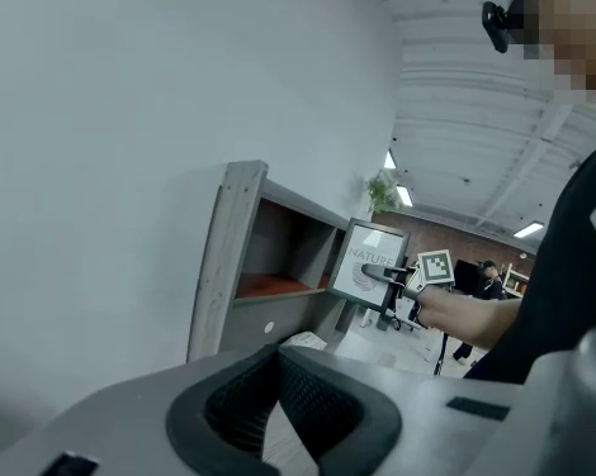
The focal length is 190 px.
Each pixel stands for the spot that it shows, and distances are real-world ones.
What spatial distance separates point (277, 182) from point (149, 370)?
614 mm

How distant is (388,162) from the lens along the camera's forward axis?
2.630 meters

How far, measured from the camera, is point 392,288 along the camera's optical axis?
408 mm

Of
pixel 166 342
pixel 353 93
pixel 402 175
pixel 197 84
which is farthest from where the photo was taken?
pixel 402 175

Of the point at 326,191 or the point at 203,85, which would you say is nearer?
the point at 203,85

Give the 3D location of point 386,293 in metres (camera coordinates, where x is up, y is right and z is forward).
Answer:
(-0.123, 0.203, 0.412)

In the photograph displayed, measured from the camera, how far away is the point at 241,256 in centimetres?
32.9

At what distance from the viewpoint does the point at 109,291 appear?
26.1cm

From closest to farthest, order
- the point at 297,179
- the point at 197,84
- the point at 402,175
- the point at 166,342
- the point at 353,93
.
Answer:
the point at 197,84 → the point at 166,342 → the point at 297,179 → the point at 353,93 → the point at 402,175

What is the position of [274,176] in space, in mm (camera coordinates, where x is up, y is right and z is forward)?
(167, -61, 506)

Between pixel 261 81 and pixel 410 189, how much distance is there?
4.923 m

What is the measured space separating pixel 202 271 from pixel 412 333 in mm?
4293

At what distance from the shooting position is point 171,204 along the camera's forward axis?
329mm

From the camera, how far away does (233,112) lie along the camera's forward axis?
1.220 feet

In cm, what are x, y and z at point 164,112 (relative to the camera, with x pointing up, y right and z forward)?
(23.9, -23.7, 27.1)

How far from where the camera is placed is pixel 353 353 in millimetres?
876

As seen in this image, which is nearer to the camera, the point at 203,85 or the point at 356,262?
the point at 203,85

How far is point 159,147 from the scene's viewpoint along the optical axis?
0.931 feet

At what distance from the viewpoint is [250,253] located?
51.7cm

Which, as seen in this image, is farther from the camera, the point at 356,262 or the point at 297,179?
the point at 297,179

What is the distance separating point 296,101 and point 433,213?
228.59 inches

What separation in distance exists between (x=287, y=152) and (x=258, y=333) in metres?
0.619

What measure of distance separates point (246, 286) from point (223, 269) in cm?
10.7
